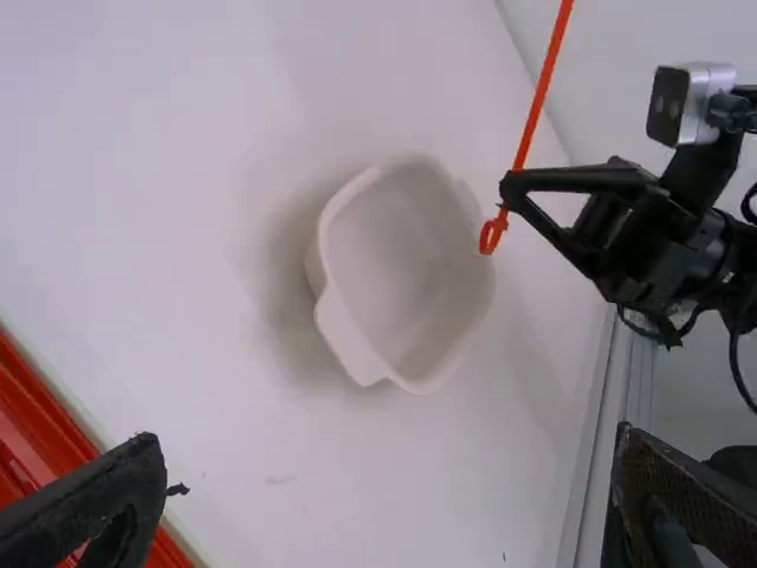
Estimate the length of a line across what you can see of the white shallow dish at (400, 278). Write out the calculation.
Physical size ~ 16.0 cm
Edge pixels: (375, 167), (426, 393)
Size in pixels = sqrt((426 - 375)**2 + (393 - 167)**2) = 232 px
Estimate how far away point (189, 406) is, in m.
0.223
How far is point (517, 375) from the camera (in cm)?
47.9
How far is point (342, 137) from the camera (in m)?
0.372
